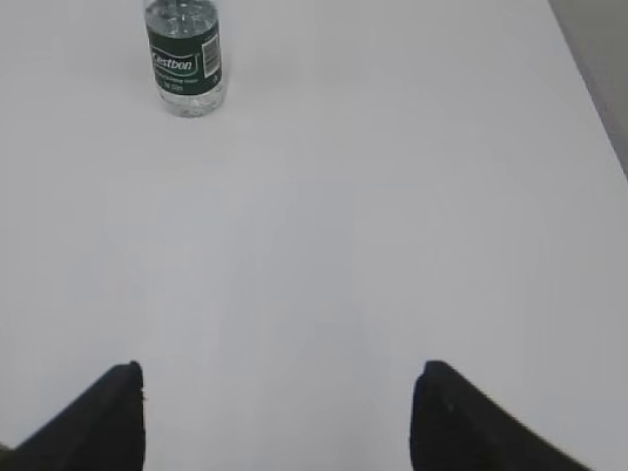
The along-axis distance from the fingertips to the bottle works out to thirty-seven centimetres.
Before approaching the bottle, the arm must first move six centimetres to the left and five centimetres up.
